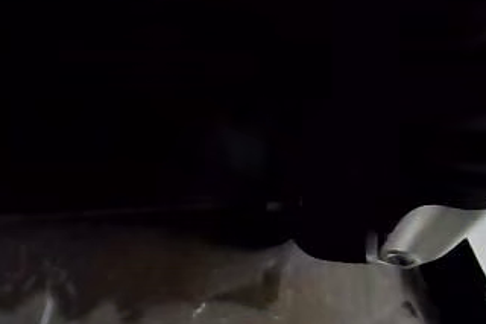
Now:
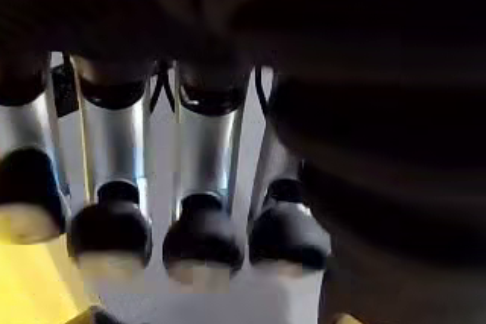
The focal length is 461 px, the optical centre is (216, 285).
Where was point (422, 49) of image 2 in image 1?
on the gripper
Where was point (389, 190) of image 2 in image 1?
on the gripper
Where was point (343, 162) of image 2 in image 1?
on the gripper
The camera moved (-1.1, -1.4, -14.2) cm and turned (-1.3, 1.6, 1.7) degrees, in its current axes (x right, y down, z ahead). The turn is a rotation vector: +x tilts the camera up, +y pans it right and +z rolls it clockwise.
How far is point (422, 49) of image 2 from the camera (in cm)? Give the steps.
Same point in image 1: it moves with the camera, so can't triangulate
Depth by eye ≈ 4.7 cm
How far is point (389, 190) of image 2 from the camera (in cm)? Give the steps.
Same point in image 1: it moves with the camera, so can't triangulate
Depth by eye ≈ 5.9 cm
